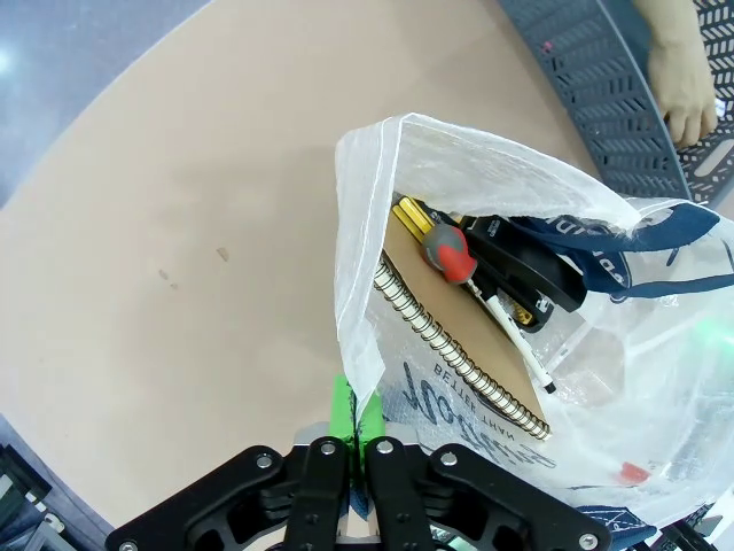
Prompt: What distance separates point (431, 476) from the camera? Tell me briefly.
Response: I'd say 9.7cm.

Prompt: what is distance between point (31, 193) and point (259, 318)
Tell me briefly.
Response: Just about 26.3cm.

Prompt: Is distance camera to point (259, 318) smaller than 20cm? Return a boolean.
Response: false

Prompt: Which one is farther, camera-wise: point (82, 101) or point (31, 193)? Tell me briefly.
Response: Point (82, 101), it's more distant.

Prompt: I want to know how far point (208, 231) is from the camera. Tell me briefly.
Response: Approximately 33.6cm.

